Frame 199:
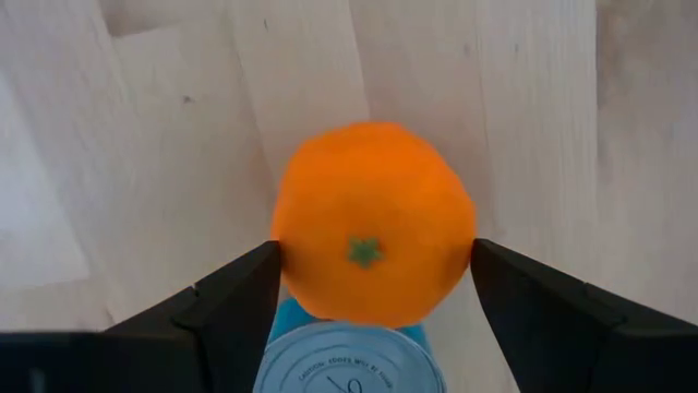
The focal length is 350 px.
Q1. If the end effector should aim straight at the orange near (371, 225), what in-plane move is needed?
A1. Left by 0.4 cm, up by 1.2 cm.

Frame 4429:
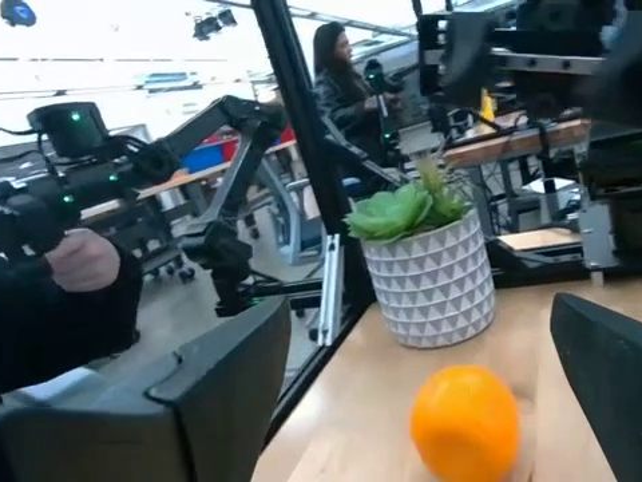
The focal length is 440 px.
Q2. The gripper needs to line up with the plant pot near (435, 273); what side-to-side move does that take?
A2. Right by 3.7 cm.

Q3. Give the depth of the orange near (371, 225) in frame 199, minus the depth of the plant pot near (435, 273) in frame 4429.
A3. -32.6 cm.

